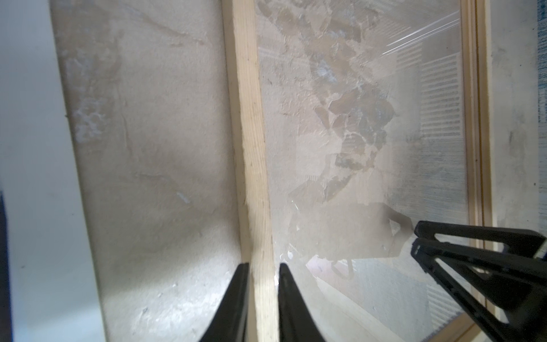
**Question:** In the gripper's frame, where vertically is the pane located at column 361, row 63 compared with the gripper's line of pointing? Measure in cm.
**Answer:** Up 8.8 centimeters.

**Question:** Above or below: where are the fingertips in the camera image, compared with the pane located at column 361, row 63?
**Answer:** Below.

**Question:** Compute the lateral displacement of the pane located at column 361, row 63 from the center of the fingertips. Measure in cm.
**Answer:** Right 9.3 centimeters.

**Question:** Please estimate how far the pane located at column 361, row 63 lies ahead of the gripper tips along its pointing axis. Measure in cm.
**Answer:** About 13.4 centimeters.

